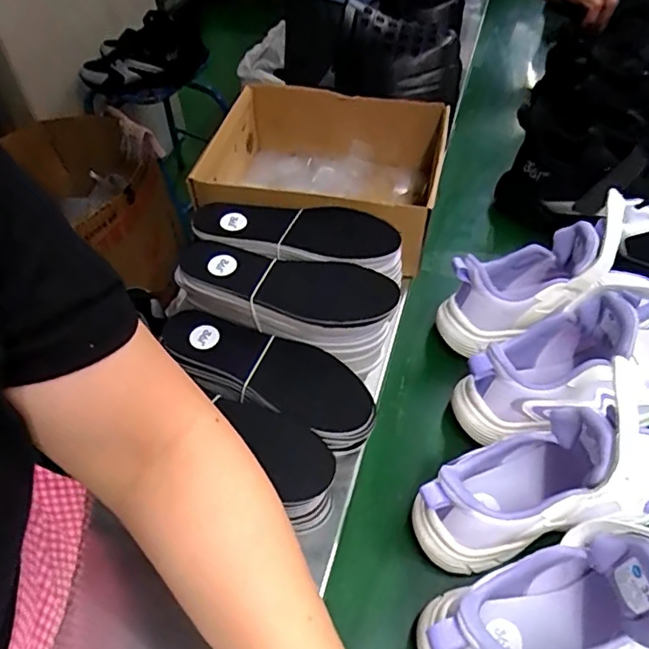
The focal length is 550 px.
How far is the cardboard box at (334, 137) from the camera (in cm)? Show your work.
Opposite edges: (211, 138), (437, 195)
True span ≈ 28.7 cm
Span in pixels = √((437 - 211)² + (195 - 138)²) = 233 px
Distance from the camera = focal length · true span / span in pixels = 550 · 28.7 / 233 = 67.7 cm
